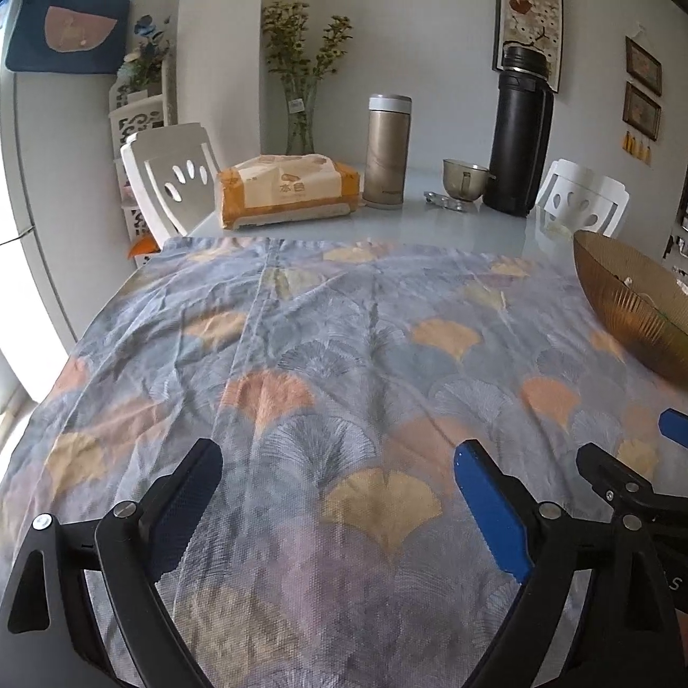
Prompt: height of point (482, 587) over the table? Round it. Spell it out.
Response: Zero centimetres.

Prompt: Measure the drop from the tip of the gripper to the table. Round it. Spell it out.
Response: Three centimetres.

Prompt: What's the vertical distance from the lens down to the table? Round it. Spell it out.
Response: Fourteen centimetres.

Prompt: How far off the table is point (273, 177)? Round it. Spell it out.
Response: Six centimetres.

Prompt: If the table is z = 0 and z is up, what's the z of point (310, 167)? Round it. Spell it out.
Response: Seven centimetres.

